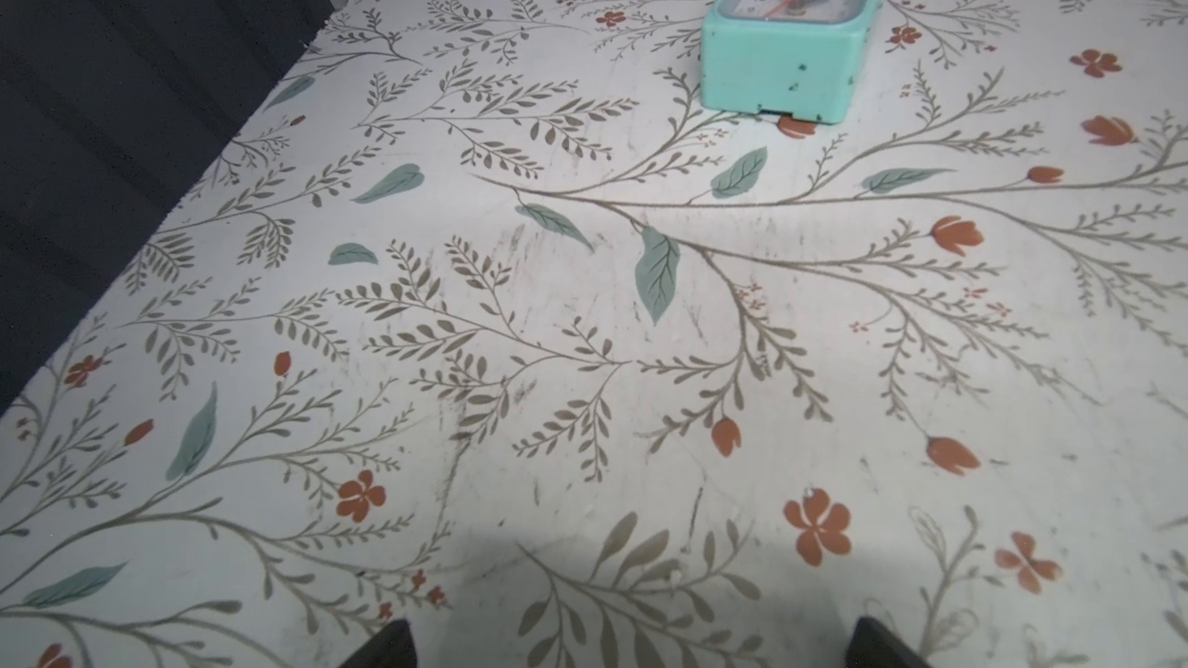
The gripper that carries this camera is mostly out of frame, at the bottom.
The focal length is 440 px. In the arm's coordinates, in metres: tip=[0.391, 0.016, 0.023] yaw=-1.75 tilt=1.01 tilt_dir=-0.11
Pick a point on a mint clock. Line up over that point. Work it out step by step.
Mint clock: pixel (785, 57)
Going straight down, the gripper lands at: (634, 641)
Gap right in the picture ≈ 0.060 m
Gap up in the picture ≈ 0.177 m
Picture right, in the arm's axes = (cos(yaw), sin(yaw)) = (cos(-1.75), sin(-1.75)) = (-0.178, -0.984)
Picture up, in the arm's axes = (-sin(yaw), cos(yaw)) = (0.984, -0.178)
Move = gap right * picture right + gap up * picture up = 0.060 * (-0.178, -0.984) + 0.177 * (0.984, -0.178) = (0.163, -0.091) m
Goal = tip + move = (0.391, 0.016) + (0.163, -0.091) = (0.554, -0.075) m
Length of the move = sqrt(0.163^2 + (-0.091)^2) = 0.187 m
Lined up to begin with (within 0.02 m)? 0.187 >= 0.02, so no
